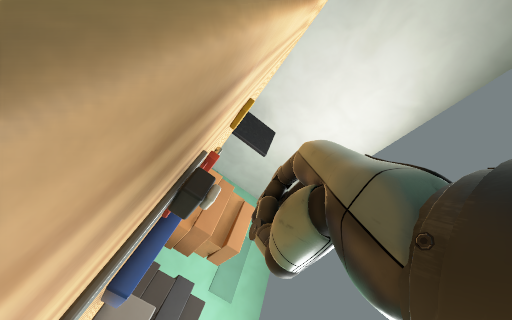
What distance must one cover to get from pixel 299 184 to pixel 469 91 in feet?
9.15

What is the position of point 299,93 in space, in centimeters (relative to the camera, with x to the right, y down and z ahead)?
(51.7, -79.0, 244.6)

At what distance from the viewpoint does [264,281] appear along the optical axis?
9.950 feet

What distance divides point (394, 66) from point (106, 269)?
8.481 ft

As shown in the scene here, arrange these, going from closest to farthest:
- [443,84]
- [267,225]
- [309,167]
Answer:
[309,167] → [267,225] → [443,84]

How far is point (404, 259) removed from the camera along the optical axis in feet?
0.16

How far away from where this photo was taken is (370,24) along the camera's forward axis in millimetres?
1884

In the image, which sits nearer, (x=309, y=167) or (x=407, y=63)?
(x=309, y=167)

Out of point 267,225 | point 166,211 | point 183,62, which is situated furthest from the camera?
point 166,211

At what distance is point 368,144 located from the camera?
258.1 centimetres

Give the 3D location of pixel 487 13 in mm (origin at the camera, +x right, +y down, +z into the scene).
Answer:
(1844, -1167, 1639)

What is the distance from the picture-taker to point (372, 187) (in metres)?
0.07

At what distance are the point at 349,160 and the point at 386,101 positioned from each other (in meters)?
2.62

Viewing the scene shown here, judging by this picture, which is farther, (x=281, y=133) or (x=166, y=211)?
(x=281, y=133)

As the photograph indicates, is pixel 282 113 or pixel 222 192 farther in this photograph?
pixel 282 113

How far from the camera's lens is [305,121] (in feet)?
8.66

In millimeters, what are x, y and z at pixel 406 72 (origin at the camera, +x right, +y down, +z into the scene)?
(1479, -860, 2023)

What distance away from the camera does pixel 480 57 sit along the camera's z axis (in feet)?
5.92

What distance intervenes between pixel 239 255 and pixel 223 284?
0.44 m

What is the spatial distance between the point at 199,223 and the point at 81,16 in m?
1.68

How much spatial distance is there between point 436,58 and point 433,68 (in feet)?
0.29

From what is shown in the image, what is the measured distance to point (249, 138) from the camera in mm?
2221

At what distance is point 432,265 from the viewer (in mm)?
42
